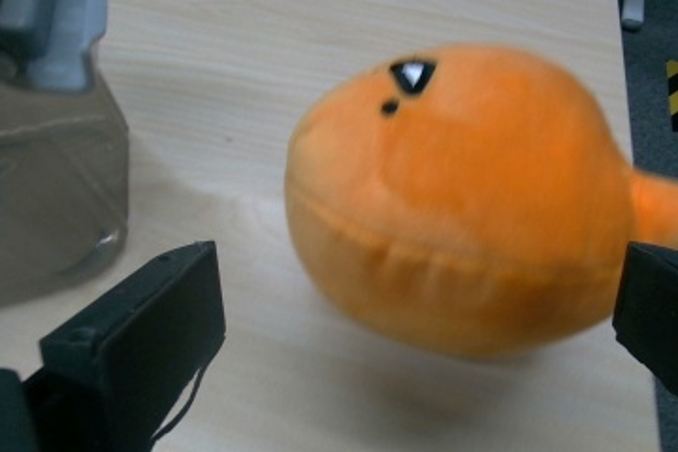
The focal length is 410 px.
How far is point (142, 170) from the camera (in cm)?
24.1
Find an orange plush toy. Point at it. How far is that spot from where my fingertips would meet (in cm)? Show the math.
Where the fingertips would meet: pixel (413, 257), depth ≈ 11.2 cm
Orange plush toy: pixel (469, 200), depth ≈ 11.4 cm
Forward = object depth − fingertip depth = 11.4 − 11.2 = 0.2 cm
Right of the fingertips ≈ 1.6 cm
Down from the fingertips ≈ -1.6 cm
Total distance = √(forward² + right² + down²) = √(0.2² + 1.6² + (-1.6)²) = 2.3 cm
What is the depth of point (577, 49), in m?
0.317
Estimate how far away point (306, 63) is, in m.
0.298
